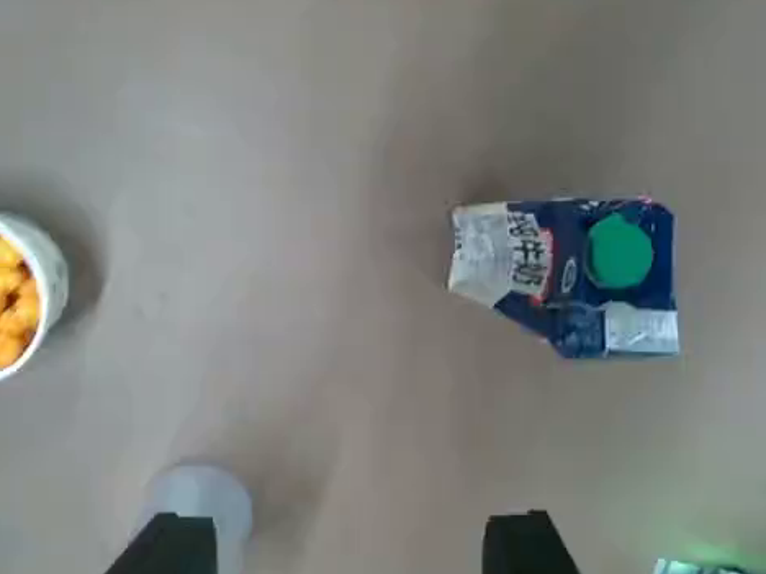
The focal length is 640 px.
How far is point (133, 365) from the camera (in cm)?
47.6
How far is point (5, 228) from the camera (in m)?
0.38
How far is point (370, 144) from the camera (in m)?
0.47
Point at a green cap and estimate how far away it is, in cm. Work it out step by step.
Pixel: (621, 246)
Opposite edges: (618, 288), (624, 217)
Size in pixels = sqrt((624 - 618)**2 + (288 - 217)**2) = 71 px
Actual size ~ 3.5 cm
Depth = focal length * actual size / size in pixels = 640 * 3.5 / 71 = 31.5 cm
